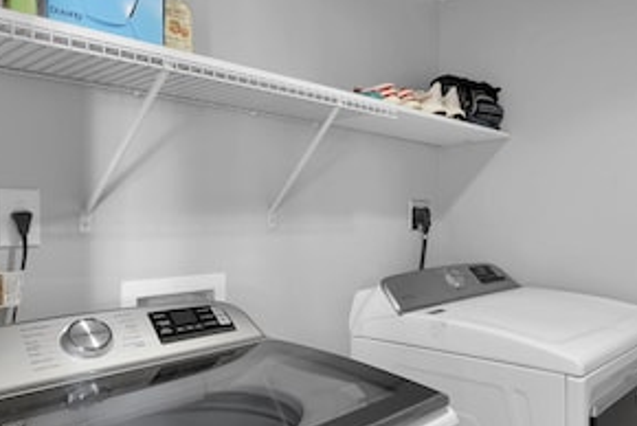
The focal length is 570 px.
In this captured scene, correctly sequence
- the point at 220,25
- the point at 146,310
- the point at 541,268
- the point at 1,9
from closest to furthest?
the point at 1,9 → the point at 146,310 → the point at 220,25 → the point at 541,268

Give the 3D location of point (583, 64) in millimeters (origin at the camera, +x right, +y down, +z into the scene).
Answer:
(1071, -600, 2126)

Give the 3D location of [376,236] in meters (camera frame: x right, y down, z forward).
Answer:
(0.26, 0.09, 2.33)

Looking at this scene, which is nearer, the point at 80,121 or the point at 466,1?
the point at 80,121

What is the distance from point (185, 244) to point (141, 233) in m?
0.13

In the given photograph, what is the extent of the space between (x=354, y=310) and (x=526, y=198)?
0.89m

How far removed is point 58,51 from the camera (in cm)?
134

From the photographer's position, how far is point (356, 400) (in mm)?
1173

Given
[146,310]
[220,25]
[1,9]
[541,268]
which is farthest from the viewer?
[541,268]

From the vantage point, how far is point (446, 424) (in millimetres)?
1174

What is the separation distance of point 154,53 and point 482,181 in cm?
156

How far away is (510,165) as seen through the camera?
2353 mm

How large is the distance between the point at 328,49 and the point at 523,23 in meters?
0.88

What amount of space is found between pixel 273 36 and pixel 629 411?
1.63 meters

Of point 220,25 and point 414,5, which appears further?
point 414,5

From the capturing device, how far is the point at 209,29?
6.02 ft

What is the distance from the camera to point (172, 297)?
1.71 m

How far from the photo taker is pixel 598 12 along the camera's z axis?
208 cm

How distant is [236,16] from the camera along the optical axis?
74.6 inches

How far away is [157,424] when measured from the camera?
3.81 ft

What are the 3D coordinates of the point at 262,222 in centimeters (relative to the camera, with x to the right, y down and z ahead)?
(-16, 3, 194)

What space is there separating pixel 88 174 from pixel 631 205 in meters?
1.77

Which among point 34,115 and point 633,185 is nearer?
point 34,115
